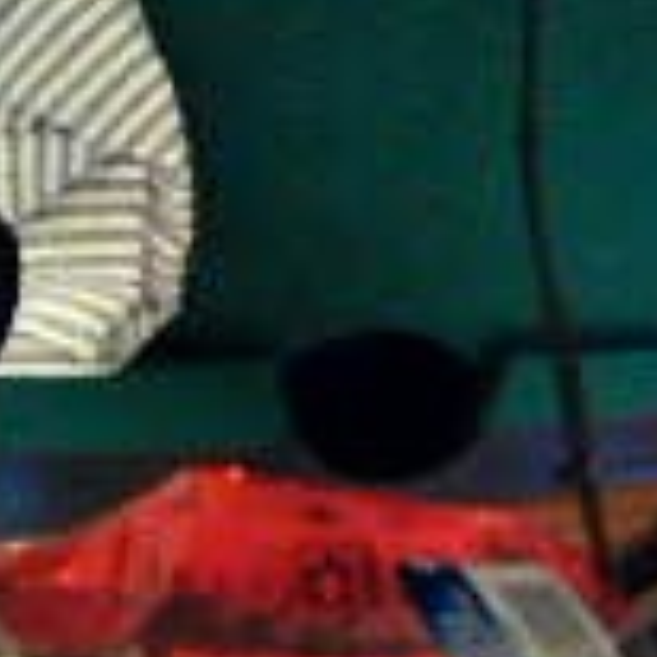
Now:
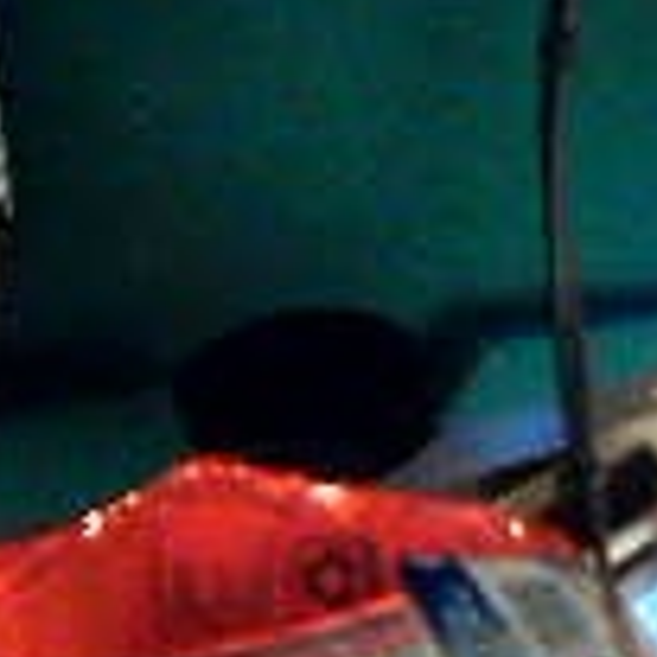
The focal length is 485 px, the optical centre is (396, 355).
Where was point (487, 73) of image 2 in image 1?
[496, 150]
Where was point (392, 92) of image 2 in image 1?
[430, 168]
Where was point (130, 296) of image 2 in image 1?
[259, 304]
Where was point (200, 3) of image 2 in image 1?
[306, 116]
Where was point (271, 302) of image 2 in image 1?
[355, 318]
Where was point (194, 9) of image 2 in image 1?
[303, 120]
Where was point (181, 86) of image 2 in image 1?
[297, 166]
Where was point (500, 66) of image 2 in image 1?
[505, 145]
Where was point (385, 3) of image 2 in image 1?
[418, 110]
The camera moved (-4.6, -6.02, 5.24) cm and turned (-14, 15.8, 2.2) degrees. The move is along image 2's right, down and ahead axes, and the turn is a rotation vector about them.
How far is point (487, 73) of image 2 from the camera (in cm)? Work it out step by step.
Same point in image 1: (496, 150)
Lens distortion: too large to triangulate
Depth ~ 14.8 cm
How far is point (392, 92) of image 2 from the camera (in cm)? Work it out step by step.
Same point in image 1: (430, 168)
Lens distortion: too large to triangulate
Depth ~ 14.4 cm
